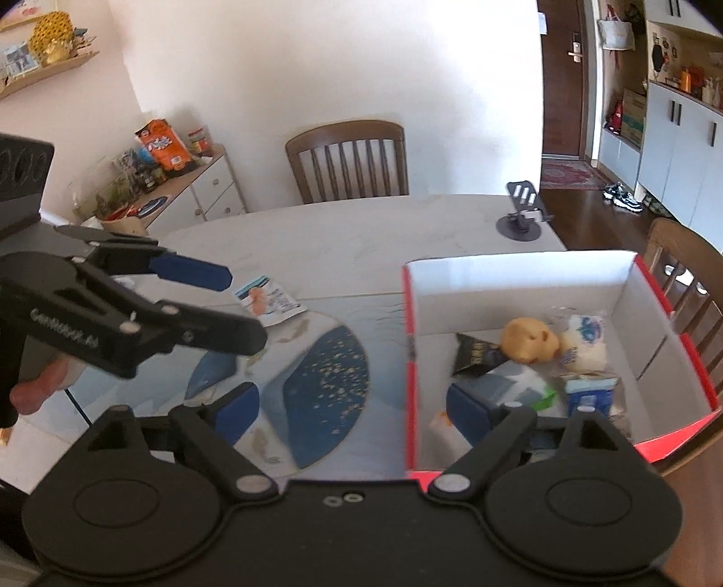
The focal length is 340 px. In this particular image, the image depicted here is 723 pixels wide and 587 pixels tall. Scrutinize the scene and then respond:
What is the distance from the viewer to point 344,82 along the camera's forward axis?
1.018 m

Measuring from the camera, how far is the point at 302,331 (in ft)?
1.454

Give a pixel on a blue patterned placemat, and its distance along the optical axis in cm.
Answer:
(316, 384), 37.9 cm

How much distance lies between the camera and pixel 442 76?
0.959 m

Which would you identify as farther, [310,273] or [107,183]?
[107,183]

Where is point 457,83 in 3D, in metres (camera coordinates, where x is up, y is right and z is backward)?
(0.809, 0.371, -0.967)

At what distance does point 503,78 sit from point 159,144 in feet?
4.231

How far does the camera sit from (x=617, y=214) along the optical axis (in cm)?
173.4

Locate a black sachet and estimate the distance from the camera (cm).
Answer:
[475,355], 32.5 cm

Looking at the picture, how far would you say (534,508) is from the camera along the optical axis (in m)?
0.045

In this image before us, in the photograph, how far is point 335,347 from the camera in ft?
1.358

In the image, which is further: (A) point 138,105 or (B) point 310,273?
(A) point 138,105

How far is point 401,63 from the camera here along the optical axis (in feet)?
3.098

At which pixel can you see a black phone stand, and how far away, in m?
(522, 212), 0.467 m

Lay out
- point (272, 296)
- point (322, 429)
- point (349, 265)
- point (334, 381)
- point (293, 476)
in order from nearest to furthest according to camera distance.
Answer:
point (293, 476)
point (322, 429)
point (334, 381)
point (272, 296)
point (349, 265)

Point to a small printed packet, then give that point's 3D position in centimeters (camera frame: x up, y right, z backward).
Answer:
(269, 300), at (1.2, -12.2, -47.6)

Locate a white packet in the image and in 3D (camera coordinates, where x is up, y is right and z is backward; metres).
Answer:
[583, 343], at (-0.036, 0.237, -0.289)

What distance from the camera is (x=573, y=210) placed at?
6.024 feet

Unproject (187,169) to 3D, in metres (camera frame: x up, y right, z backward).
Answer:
(0.536, -0.639, -1.096)

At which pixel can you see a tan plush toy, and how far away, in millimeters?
[528, 346], 287 millimeters

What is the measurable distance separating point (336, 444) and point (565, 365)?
0.249 metres

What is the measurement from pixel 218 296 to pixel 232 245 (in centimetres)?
15.5

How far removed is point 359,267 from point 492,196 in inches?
12.95
